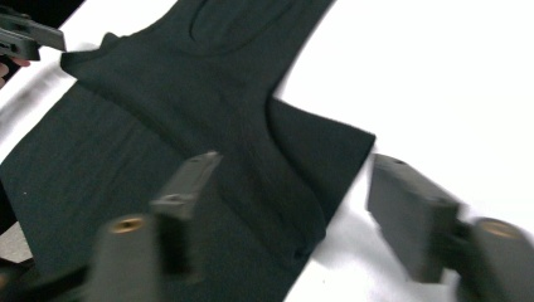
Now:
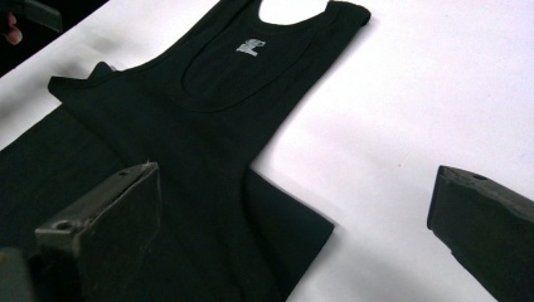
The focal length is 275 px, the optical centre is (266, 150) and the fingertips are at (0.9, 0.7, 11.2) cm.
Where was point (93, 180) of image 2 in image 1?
[115, 142]
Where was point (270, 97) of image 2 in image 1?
[284, 25]
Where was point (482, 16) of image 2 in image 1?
out of view
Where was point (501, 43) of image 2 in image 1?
out of view
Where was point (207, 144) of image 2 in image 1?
[223, 81]
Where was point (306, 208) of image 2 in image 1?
[339, 124]
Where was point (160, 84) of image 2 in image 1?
[168, 40]
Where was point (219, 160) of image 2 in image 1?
[238, 92]
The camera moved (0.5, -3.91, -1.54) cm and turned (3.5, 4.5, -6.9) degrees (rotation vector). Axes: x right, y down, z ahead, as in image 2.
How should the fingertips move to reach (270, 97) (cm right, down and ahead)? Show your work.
In image 1: (284, 25)
Lens distortion: small
With the camera's turn undone = (284, 25) rotated by (-3.5, -4.5, 6.9) degrees = (276, 47)
Parallax in y = 47 − 97 = -50 px
Pixels from centre = 47 − 150 = -103 px
Depth = (focal length × move down − pixels from centre × move ahead) ÷ parallax = (275 × (-3.91) − (-103) × (-1.54)) ÷ (-50) = (-1075.25 − 158.62) ÷ (-50) = -1233.87 ÷ (-50) = 24.7 cm
Right of the camera = (x − centre x) × depth ÷ focal length = (270 − 266) × 24.7 ÷ 275 = 0.4 cm
Down from the camera = (y − centre y) × depth ÷ focal length = (97 − 150) × 24.7 ÷ 275 = -4.8 cm
Offset = (right, down, depth) − fingertips = (0.4, -4.8, 24.7) − (0.9, 0.7, 11.2) = (-0.5, -5.5, 13.5) cm
Between the fingers? no
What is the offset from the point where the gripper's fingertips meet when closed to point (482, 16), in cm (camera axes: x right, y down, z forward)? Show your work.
In image 1: out of view, so can't triangulate
Estimated depth ≈ 22.6 cm
Right of the camera ≈ 18.0 cm
Down from the camera ≈ -11.2 cm
Offset = (right, down, depth) − fingertips = (18.0, -11.2, 22.6) − (0.9, 0.7, 11.2) = (17.1, -11.9, 11.4) cm
Between the fingers? no
